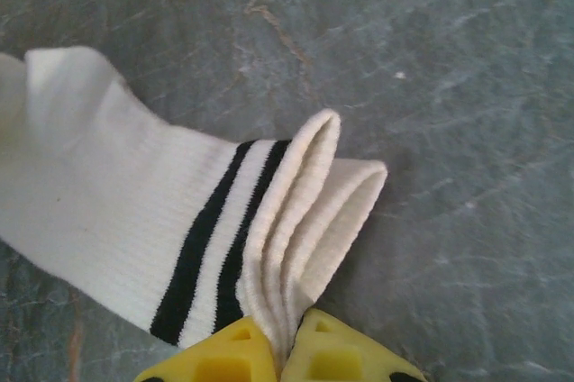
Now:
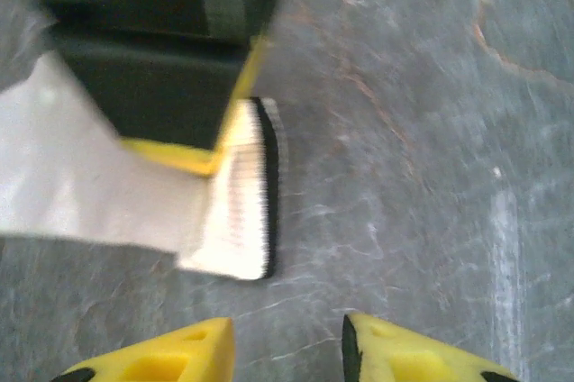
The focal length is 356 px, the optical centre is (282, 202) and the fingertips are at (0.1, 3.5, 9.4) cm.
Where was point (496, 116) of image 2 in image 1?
[405, 18]
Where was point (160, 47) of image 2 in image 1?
out of view
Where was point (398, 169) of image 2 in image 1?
[295, 90]
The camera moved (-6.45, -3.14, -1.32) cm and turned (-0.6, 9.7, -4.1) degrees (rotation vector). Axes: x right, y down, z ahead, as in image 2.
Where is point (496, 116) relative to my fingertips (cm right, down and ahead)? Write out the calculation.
Same point in image 1: (405, 18)
Lens distortion: small
Without the rotation = (405, 18) rotated by (0.6, -9.7, 4.1) degrees = (353, 28)
Parallax in x = 353 − 496 = -143 px
Pixels from centre = 353 − 282 = 71 px
Depth = (focal length × move right − pixels from centre × move ahead) ÷ parallax = (356 × (-6.45) − 71 × (-1.32)) ÷ (-143) = (-2296.2 − (-93.72)) ÷ (-143) = -2202.48 ÷ (-143) = 15.4 cm
Right of the camera ≈ 9.4 cm
Down from the camera ≈ -3.8 cm
From the fingertips = (right, down, depth) − fingertips = (9.4, -3.8, 15.4) − (0.1, 3.5, 9.4) = (9.3, -7.3, 6.0) cm
Between the fingers? no
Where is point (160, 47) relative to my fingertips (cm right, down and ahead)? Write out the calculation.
Same point in image 1: out of view, so can't triangulate
Depth by eye ≈ 9.4 cm
Right of the camera = (x − centre x) × depth ÷ focal length = (160 − 282) × 9.4 ÷ 356 = -3.2 cm
Down from the camera = (y − centre y) × depth ÷ focal length = (47 − 202) × 9.4 ÷ 356 = -4.1 cm
From the fingertips = (right, down, depth) − fingertips = (-3.2, -4.1, 9.4) − (0.1, 3.5, 9.4) = (-3.3, -7.6, 0.0) cm
Between the fingers? no
